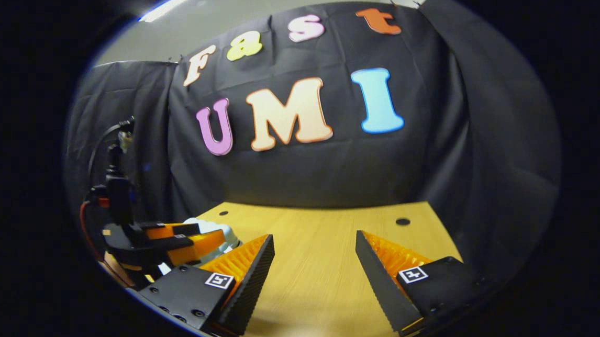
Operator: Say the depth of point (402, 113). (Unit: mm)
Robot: 544 mm.
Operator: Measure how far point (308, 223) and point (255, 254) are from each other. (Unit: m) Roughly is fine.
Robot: It's about 0.57 m.
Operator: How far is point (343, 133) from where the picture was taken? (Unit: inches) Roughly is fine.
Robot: It's roughly 25 in from the lens.
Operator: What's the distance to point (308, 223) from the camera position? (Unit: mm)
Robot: Depth: 650 mm.
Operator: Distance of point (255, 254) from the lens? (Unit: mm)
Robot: Approximately 108 mm.
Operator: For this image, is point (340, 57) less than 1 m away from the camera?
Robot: yes
